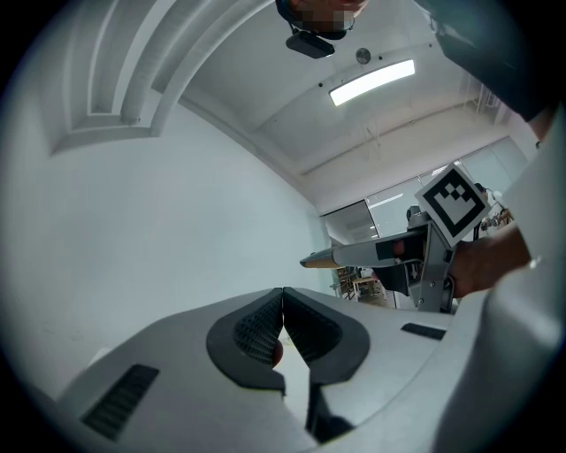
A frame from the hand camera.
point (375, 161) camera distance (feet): 7.2
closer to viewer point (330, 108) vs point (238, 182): point (238, 182)
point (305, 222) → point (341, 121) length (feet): 6.1
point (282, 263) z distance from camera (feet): 3.9
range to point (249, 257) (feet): 3.0
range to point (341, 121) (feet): 6.1
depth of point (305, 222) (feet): 6.3
